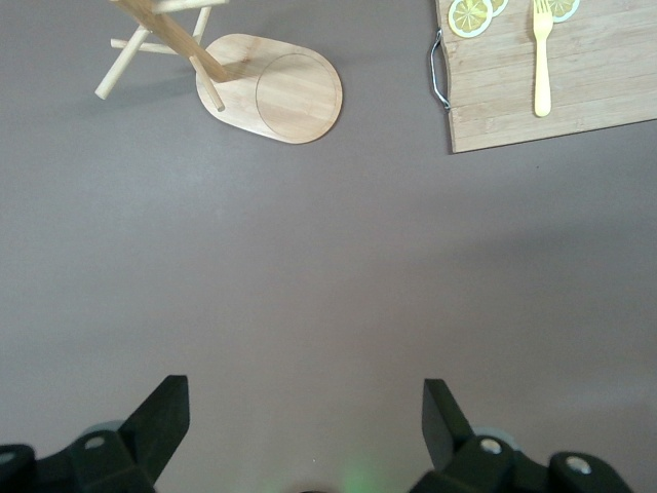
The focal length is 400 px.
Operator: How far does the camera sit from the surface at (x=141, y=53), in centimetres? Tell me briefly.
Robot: Estimated at 58.5 cm.
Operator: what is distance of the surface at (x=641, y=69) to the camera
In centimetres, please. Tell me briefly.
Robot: 56.8 cm, roughly.
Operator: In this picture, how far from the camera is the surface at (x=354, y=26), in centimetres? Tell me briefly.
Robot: The surface at (x=354, y=26) sits about 57.6 cm away.
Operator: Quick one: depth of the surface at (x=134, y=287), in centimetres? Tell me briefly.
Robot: Approximately 64.9 cm.
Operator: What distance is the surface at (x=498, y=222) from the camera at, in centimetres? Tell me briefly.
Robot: Somewhere near 62.5 cm.
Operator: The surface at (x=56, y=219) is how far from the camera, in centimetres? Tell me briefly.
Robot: Roughly 63.1 cm from the viewpoint.
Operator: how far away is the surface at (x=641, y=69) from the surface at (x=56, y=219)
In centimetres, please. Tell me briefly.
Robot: I'd say 91.0 cm.
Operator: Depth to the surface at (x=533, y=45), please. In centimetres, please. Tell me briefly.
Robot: It's roughly 56.2 cm from the lens.
